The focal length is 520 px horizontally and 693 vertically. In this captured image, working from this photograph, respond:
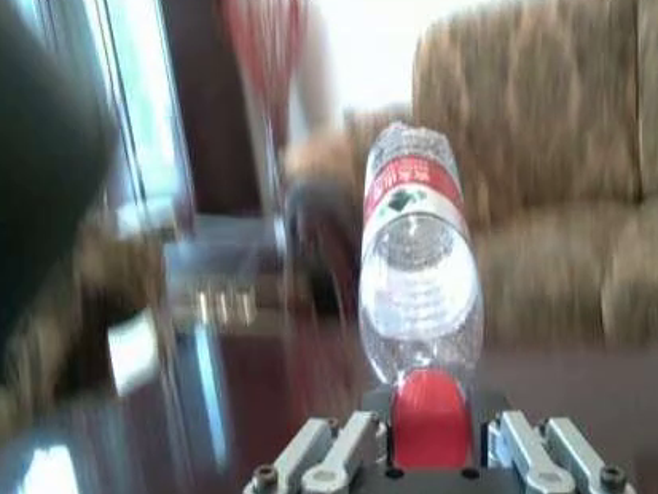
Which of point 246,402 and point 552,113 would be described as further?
point 552,113

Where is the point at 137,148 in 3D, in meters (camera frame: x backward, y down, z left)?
(-2.712, -0.368, 0.940)

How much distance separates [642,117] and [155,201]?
2.263m

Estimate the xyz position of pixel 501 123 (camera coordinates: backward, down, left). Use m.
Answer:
(-1.605, -0.298, -0.553)

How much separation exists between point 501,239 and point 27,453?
0.997 m

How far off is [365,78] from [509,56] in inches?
32.49

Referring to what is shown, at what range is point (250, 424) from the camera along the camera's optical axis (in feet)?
2.077

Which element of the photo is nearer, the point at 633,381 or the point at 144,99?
the point at 633,381

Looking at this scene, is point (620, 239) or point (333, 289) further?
point (333, 289)

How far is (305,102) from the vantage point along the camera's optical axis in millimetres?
2552

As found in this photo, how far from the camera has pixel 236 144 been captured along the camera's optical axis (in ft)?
8.994

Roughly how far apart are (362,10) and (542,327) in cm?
155.9

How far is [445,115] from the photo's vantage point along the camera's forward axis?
1.734m

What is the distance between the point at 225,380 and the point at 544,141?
1.163 meters

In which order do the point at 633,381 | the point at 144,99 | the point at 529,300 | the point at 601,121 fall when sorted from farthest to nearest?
the point at 144,99
the point at 601,121
the point at 529,300
the point at 633,381

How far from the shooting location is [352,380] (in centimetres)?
69.6

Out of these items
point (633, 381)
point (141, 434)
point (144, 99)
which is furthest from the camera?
point (144, 99)

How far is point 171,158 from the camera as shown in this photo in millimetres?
2646

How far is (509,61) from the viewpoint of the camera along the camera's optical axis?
5.241ft

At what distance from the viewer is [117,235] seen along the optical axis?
128.8 centimetres

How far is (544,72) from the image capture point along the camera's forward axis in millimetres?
1526

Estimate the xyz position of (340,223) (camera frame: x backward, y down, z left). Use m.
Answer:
(-1.378, -0.046, -0.033)

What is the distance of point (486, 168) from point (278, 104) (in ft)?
3.742
